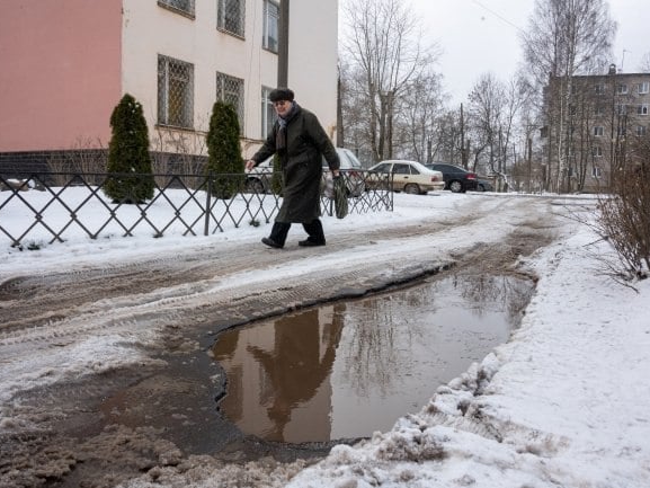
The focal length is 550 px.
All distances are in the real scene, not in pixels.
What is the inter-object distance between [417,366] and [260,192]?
7471 millimetres

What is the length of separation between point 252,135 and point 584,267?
13.3 meters

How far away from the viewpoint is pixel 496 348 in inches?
127

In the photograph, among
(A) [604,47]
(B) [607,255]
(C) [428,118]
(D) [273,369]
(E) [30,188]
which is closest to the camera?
(D) [273,369]

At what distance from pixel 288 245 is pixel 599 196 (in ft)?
13.0

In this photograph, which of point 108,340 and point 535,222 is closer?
point 108,340

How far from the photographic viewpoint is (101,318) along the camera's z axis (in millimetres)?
3857

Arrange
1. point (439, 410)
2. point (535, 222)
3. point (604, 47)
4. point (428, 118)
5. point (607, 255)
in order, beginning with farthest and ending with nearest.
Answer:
point (428, 118)
point (604, 47)
point (535, 222)
point (607, 255)
point (439, 410)

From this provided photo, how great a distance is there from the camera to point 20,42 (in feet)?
48.9

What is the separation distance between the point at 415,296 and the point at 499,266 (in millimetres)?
1942

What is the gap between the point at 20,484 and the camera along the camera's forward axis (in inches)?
74.5

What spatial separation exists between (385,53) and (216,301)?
3546 cm

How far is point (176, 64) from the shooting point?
574 inches

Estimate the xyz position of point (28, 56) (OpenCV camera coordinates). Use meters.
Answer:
(-7.80, -4.93, 14.75)

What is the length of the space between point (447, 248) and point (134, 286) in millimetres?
4236

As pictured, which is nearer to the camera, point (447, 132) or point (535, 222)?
point (535, 222)

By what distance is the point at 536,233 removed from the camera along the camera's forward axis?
9.56m

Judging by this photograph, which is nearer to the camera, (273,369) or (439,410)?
(439,410)

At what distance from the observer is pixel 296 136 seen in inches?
269

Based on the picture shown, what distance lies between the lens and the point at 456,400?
246 cm

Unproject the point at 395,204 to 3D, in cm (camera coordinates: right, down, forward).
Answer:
(216, -120, 1670)

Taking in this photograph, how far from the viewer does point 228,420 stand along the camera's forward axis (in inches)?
98.2

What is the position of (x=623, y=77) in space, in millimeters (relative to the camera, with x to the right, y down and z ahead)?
(29467, -16456, 53608)
